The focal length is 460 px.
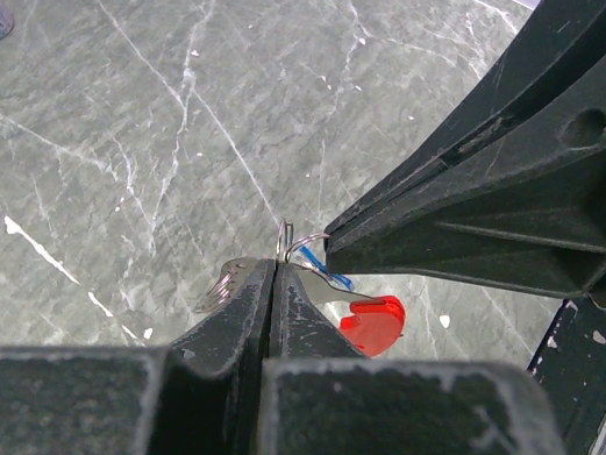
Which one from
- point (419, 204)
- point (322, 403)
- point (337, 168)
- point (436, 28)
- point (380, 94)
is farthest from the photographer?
point (436, 28)

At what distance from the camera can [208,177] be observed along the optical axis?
434 millimetres

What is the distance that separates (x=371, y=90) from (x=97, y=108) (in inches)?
11.47

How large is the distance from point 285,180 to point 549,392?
284mm

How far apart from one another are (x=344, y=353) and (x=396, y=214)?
0.058m

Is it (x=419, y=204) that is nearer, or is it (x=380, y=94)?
(x=419, y=204)

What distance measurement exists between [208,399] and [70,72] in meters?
0.535

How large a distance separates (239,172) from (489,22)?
37.6 centimetres

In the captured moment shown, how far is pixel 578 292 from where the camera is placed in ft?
0.459

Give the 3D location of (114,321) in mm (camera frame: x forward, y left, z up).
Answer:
(367, 152, -76)

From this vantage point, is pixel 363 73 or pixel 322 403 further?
pixel 363 73

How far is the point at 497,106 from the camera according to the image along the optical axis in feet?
0.388

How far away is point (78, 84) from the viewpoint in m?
0.478

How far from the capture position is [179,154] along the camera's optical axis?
44.4 centimetres

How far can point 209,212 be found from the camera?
0.417 meters

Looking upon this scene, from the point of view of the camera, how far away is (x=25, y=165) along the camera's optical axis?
1.404 feet

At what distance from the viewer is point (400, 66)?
515 millimetres

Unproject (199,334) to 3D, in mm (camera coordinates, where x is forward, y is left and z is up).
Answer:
(87, 20, -20)

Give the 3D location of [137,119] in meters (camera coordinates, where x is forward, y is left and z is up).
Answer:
(0.460, 0.169, 0.111)

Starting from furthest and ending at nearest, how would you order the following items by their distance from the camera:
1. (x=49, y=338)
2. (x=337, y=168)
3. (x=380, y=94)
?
(x=380, y=94) > (x=337, y=168) > (x=49, y=338)

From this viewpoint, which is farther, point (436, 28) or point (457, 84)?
point (436, 28)

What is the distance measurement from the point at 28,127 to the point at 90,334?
23.1 cm

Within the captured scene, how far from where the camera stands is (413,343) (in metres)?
0.373
